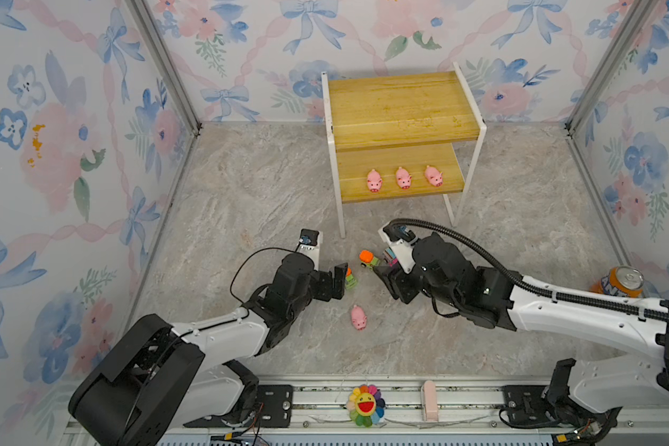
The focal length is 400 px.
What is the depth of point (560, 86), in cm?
114.4
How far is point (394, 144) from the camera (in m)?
0.74
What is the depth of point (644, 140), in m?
0.96
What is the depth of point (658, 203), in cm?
91.5
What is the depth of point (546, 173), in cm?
111.0
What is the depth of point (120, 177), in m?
0.90
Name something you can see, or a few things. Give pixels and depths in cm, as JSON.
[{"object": "aluminium base rail", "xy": [236, 423], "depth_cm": 67.5}, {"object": "pink rectangular block", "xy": [430, 387], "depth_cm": 75.3}, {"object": "wooden two-tier shelf white frame", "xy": [386, 125], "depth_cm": 76.8}, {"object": "rainbow smiling flower toy", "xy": [366, 405], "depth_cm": 75.6}]
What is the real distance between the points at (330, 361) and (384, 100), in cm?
54.4
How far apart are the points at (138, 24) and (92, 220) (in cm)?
48.0
